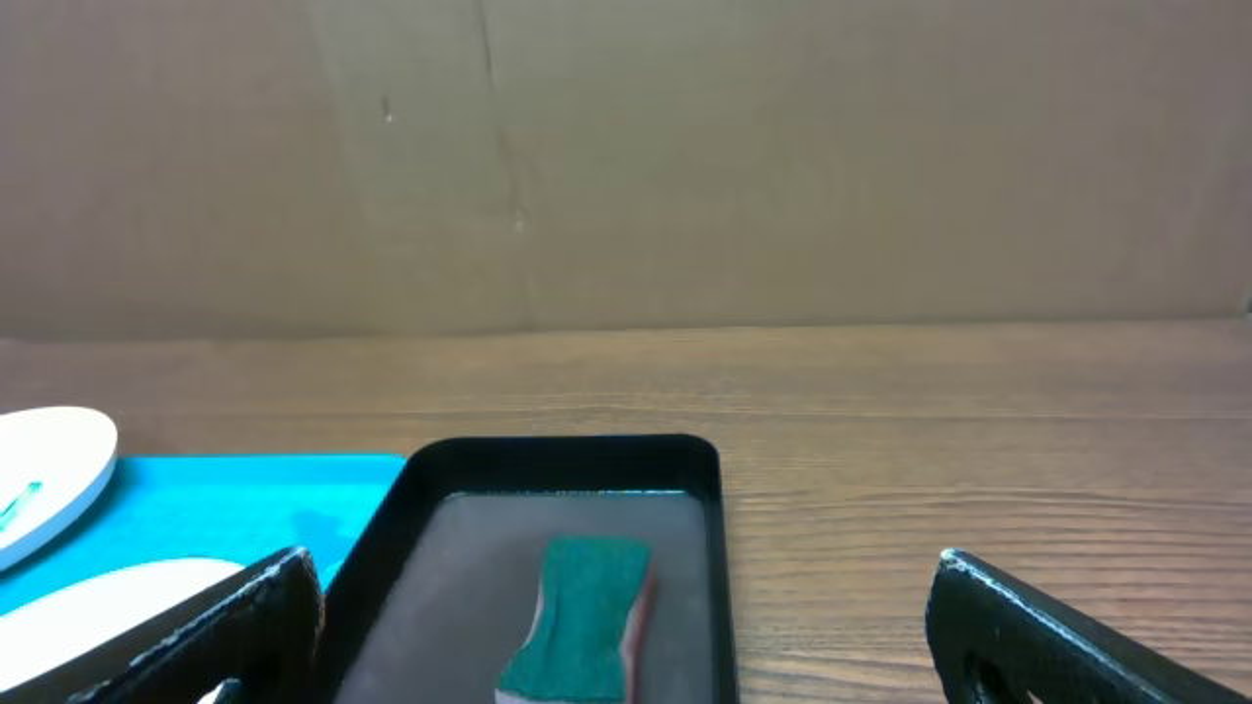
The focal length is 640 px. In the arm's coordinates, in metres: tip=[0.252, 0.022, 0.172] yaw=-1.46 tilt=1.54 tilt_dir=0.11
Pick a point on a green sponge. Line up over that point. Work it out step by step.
Green sponge: at (572, 665)
Spot straight below the gripper: below the image
Offset right in the image ≈ -0.032 m
Offset up in the image ≈ 0.107 m
Image right, in the arm's axes = (cos(yaw), sin(yaw)) = (cos(-1.46), sin(-1.46)) = (0.111, -0.994)
Image up, in the arm's axes = (-sin(yaw), cos(yaw)) = (0.994, 0.111)
Move = offset right × image right + offset up × image up = -0.032 × (0.111, -0.994) + 0.107 × (0.994, 0.111) = (0.103, 0.044) m
Target = tip + move = (0.252, 0.022) + (0.103, 0.044) = (0.355, 0.066) m
Distance to move = √(0.103² + 0.044²) = 0.112 m
Lined up already (within 0.02 m)? 0.112 ≥ 0.02, so no
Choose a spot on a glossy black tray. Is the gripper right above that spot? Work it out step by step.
Glossy black tray: at (437, 583)
Spot straight below the gripper: below the image
Offset right in the image ≈ -0.114 m
Offset up in the image ≈ 0.182 m
Image right, in the arm's axes = (cos(yaw), sin(yaw)) = (cos(-1.46), sin(-1.46)) = (0.111, -0.994)
Image up, in the arm's axes = (-sin(yaw), cos(yaw)) = (0.994, 0.111)
Move = offset right × image right + offset up × image up = -0.114 × (0.111, -0.994) + 0.182 × (0.994, 0.111) = (0.168, 0.134) m
Target = tip + move = (0.252, 0.022) + (0.168, 0.134) = (0.420, 0.156) m
Distance to move = √(0.168² + 0.134²) = 0.215 m
Lined up (within 0.02 m)? 0.215 ≥ 0.02, so no
